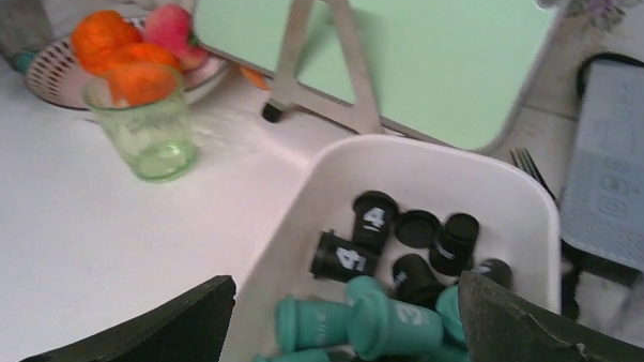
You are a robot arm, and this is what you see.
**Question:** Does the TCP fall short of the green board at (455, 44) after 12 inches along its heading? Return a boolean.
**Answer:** False

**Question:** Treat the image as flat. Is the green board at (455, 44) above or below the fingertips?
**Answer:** The green board at (455, 44) appears above the fingertips in the image.

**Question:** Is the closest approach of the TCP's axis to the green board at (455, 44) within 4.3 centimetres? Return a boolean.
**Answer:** False

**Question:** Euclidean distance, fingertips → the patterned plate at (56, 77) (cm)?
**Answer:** Looks like 44.8 centimetres.

